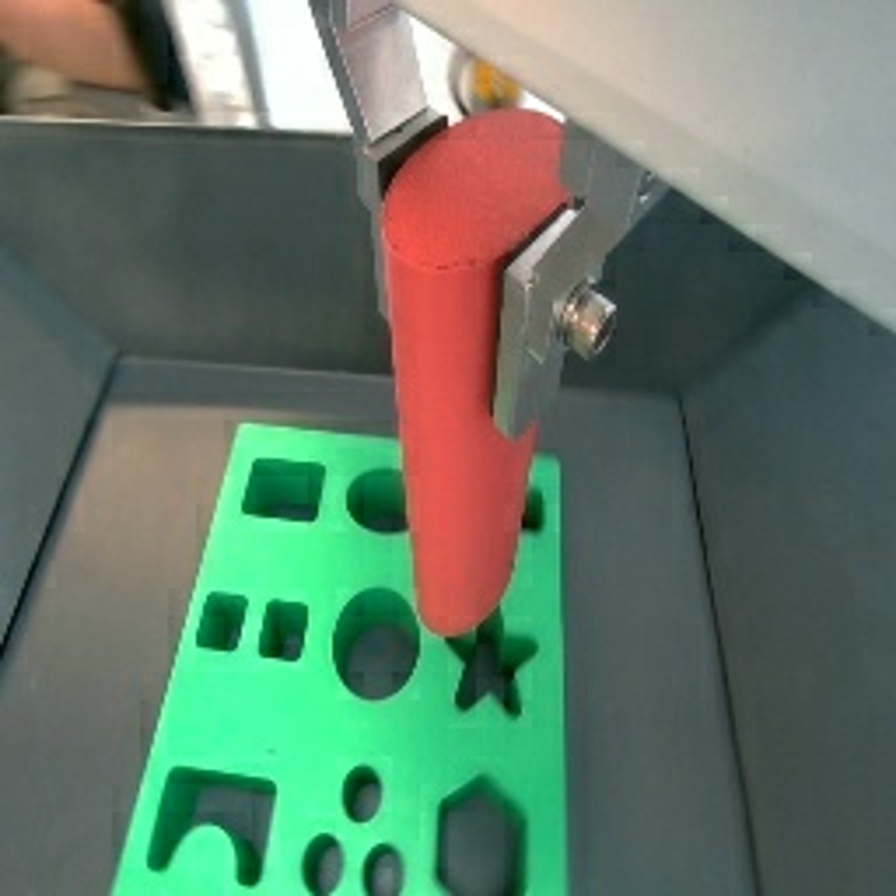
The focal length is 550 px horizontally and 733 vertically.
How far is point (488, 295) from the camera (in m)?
0.125
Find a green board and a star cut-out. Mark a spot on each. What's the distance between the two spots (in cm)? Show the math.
Green board: pixel (313, 736), depth ≈ 30.4 cm
Star cut-out: pixel (491, 659), depth ≈ 36.8 cm
Offset in the image plane ≈ 10.7 cm
Depth offset = 36.8 − 30.4 = 6.4 cm
Straight-line distance = √(offset in the image plane² + depth offset²) = √(10.7² + 6.4²) = 12.5 cm
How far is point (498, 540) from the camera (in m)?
0.196
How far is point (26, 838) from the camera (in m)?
0.326
